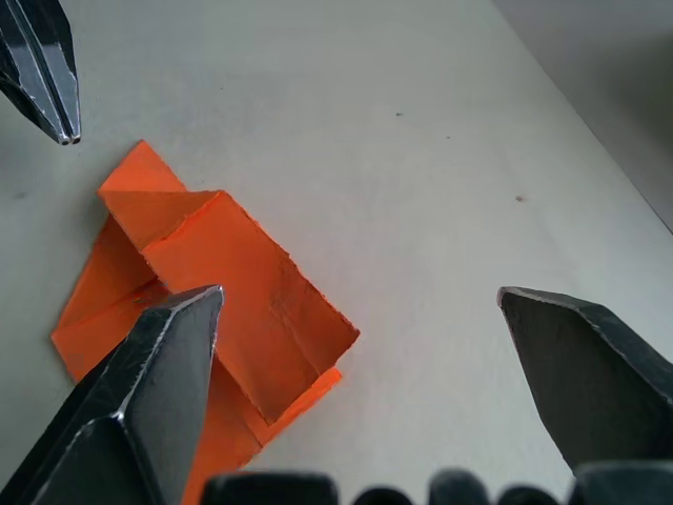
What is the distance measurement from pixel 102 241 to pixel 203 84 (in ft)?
0.346

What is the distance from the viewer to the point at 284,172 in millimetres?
198

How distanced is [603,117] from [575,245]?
0.097 metres

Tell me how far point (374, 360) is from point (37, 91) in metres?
0.149

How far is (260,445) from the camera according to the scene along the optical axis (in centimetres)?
13.5

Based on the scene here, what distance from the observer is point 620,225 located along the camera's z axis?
0.626 feet

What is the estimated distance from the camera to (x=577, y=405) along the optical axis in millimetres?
75

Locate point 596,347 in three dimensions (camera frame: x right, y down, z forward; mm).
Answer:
(44, 17, 70)

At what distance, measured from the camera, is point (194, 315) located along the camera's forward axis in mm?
87

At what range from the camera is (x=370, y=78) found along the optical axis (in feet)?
0.771

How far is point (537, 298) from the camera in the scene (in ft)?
0.294

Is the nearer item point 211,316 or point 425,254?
point 211,316

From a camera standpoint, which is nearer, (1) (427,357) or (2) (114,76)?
(1) (427,357)

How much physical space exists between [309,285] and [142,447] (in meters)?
0.068

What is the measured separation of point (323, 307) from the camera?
0.119 meters

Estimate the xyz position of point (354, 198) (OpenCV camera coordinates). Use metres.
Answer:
(0.008, -0.023, 0.191)

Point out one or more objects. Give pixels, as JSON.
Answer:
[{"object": "paper", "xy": [226, 294]}]

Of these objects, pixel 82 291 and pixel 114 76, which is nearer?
pixel 82 291
